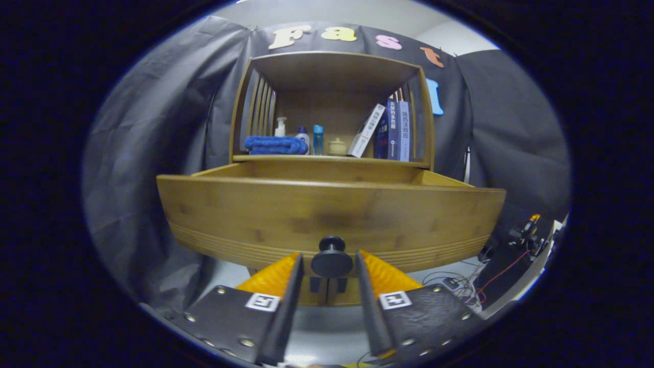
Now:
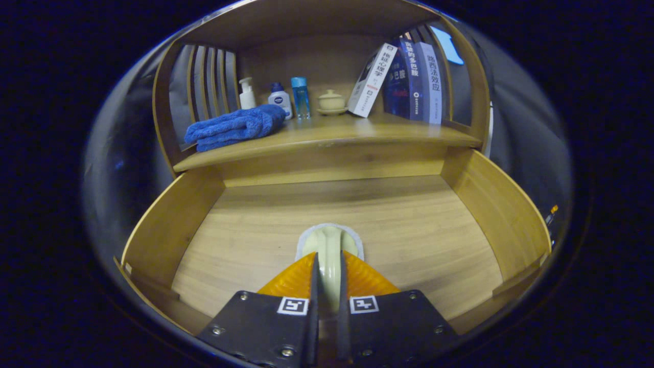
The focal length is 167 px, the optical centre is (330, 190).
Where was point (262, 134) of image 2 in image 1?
[298, 153]
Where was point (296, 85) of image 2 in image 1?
[316, 131]
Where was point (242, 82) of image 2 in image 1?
[279, 119]
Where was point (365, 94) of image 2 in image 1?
[360, 142]
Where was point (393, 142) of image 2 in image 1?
[370, 161]
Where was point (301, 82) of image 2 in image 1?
[320, 129]
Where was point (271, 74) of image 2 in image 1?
[299, 119]
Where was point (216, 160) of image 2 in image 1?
[270, 157]
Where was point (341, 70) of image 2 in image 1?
[347, 125]
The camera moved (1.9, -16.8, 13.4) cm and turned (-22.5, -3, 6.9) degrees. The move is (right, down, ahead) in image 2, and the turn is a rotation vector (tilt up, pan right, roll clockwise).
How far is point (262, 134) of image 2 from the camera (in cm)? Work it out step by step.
Match in image 1: (298, 153)
Lens distortion: too large to triangulate
Estimated depth ≈ 24.2 cm
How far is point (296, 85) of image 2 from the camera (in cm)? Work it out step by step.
Match in image 1: (316, 131)
Lens distortion: too large to triangulate
Estimated depth ≈ 34.8 cm
